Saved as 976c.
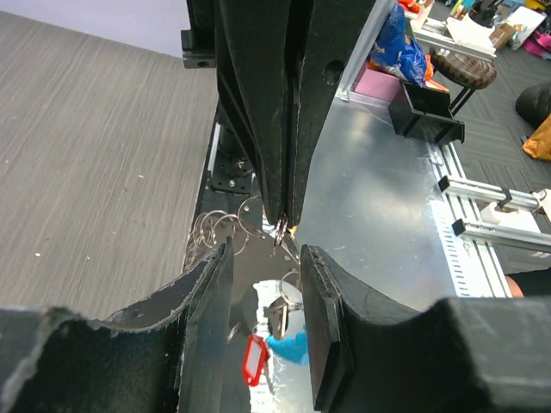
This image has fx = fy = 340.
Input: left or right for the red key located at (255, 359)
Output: left
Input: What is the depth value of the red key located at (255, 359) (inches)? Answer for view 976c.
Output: 17.2 in
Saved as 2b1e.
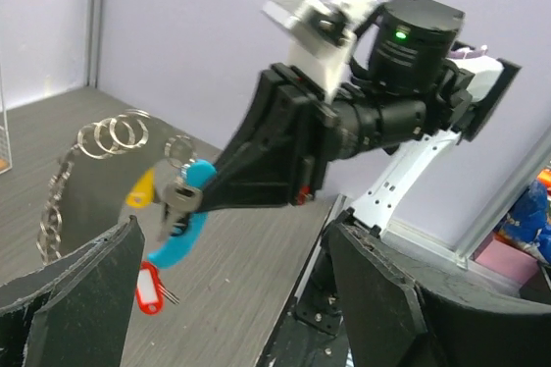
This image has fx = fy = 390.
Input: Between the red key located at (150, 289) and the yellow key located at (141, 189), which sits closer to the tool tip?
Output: the yellow key
